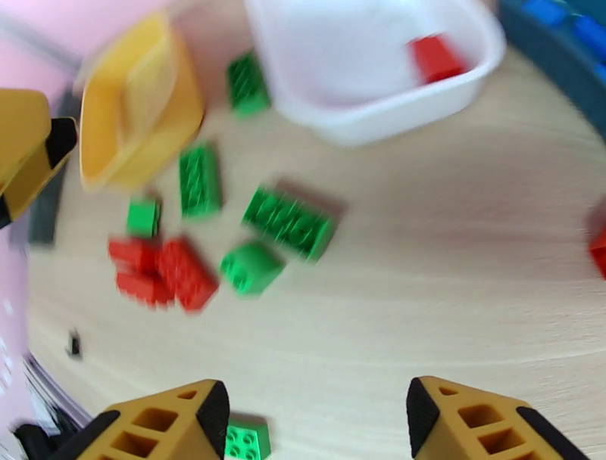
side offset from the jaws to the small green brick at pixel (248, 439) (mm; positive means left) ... 54
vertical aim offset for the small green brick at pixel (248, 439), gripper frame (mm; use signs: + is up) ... -158
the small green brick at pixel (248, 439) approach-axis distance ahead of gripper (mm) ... 59
